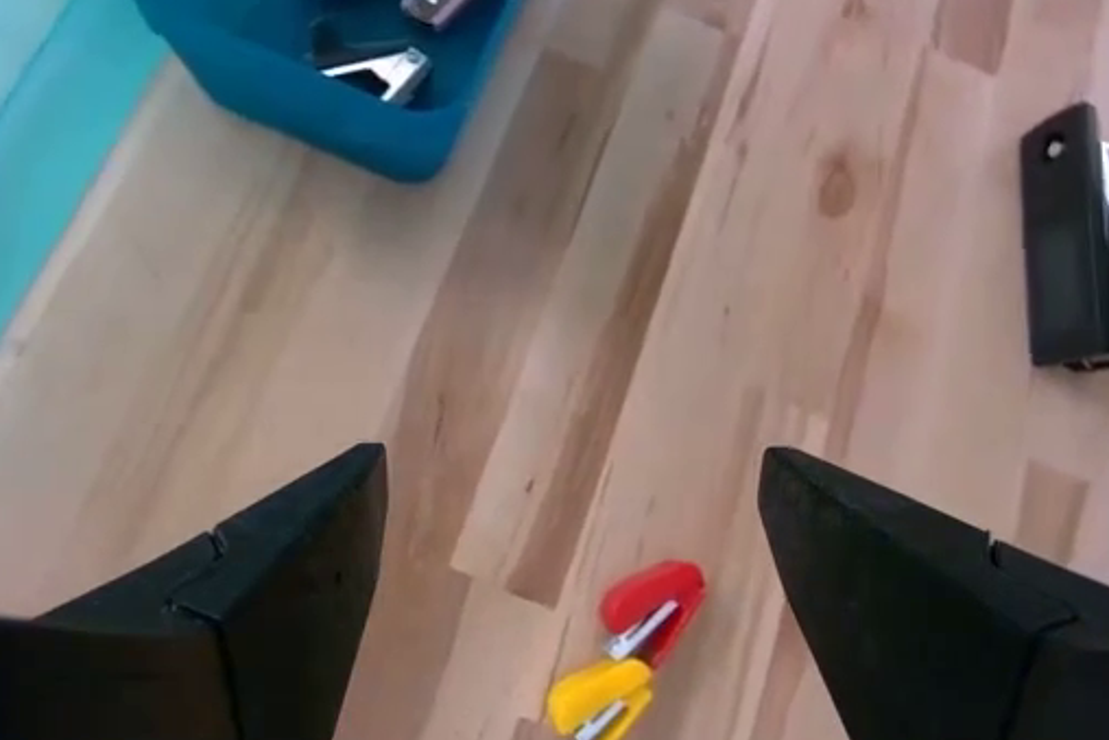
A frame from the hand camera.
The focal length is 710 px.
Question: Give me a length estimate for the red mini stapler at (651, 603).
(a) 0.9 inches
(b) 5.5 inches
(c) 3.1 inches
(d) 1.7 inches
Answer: (d) 1.7 inches

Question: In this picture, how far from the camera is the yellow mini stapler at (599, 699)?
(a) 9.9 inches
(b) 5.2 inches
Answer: (a) 9.9 inches

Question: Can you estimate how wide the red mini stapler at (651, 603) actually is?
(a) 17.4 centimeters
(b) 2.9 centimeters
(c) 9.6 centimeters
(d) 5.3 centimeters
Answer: (b) 2.9 centimeters

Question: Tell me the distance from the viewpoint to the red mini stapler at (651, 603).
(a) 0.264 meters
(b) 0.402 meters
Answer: (a) 0.264 meters

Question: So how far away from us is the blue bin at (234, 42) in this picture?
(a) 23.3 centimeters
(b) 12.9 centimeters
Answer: (a) 23.3 centimeters

